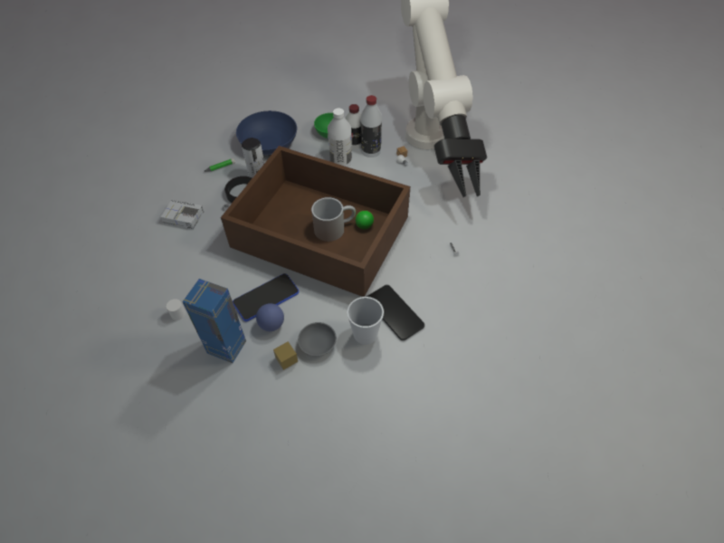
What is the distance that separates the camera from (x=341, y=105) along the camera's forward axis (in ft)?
6.115

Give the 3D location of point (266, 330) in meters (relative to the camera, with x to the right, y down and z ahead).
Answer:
(-0.227, 0.141, 1.310)

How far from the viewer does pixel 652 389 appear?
48.75 inches

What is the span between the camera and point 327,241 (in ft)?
4.925

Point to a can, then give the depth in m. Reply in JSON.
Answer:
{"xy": [252, 156], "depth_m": 1.554}

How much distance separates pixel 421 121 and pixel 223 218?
683 millimetres

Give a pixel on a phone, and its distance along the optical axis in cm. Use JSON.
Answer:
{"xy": [264, 296], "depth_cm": 138.8}

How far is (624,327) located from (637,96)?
3.155 ft

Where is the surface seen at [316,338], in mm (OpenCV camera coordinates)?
(-109, 159, 1320)

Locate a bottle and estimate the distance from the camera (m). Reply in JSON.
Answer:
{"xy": [371, 128], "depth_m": 1.619}

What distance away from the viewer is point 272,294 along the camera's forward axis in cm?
139.1

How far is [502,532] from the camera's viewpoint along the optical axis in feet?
3.489

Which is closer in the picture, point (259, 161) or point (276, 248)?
point (276, 248)

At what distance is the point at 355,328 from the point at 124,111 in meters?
1.190

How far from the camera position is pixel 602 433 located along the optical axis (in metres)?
1.179

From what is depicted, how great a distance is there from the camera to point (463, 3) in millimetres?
2264

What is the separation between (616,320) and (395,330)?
1.783 feet

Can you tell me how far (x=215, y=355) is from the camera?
128.7cm

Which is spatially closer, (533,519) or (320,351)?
(533,519)

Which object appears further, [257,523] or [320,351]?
[320,351]
